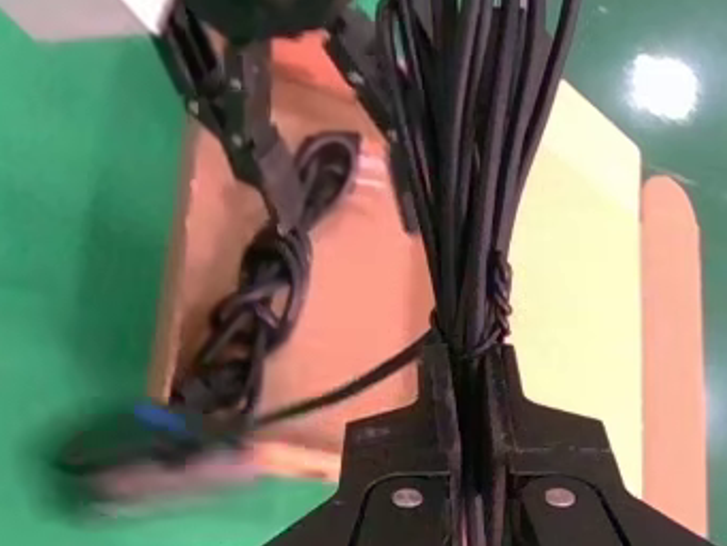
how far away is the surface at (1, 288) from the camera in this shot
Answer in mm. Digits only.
462
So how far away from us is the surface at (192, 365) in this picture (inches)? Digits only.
18.8
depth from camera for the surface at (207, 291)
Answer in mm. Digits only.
499
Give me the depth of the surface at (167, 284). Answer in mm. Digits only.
501
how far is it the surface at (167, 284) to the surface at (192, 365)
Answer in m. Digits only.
0.050
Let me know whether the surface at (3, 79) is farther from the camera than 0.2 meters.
yes
